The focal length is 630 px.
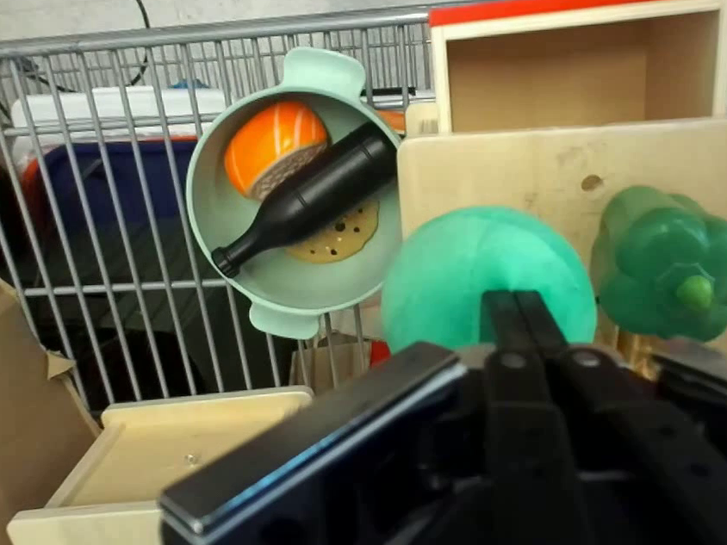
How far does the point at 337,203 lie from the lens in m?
0.321

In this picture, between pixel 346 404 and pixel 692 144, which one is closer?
pixel 346 404

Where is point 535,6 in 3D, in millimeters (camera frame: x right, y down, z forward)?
(64, -99, 230)

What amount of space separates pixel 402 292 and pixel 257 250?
0.521 ft

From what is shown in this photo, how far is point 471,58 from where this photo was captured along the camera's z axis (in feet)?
1.049

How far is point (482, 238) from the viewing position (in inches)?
6.85

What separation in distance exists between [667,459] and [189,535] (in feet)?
0.217

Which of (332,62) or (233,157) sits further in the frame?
(233,157)

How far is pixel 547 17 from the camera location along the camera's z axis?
0.230 m

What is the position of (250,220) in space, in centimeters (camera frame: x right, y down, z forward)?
(-6.0, -2.8, 34.1)

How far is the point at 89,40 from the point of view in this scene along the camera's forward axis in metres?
0.352

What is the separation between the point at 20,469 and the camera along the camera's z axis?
39.3 centimetres

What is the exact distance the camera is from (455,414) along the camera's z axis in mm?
117

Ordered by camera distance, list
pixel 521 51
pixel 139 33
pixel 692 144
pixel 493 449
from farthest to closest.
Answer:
pixel 139 33
pixel 521 51
pixel 692 144
pixel 493 449

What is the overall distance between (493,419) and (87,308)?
37.5 centimetres

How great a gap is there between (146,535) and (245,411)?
0.098 meters

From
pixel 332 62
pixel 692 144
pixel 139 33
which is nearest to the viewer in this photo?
pixel 692 144

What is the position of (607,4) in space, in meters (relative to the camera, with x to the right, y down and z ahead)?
(0.090, -0.099, 0.227)

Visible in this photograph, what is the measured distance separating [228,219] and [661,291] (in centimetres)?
22.4

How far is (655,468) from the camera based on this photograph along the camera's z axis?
8.7 centimetres

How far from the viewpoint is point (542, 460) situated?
90mm

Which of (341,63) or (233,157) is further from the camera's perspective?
(233,157)

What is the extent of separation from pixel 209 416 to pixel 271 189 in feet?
0.566
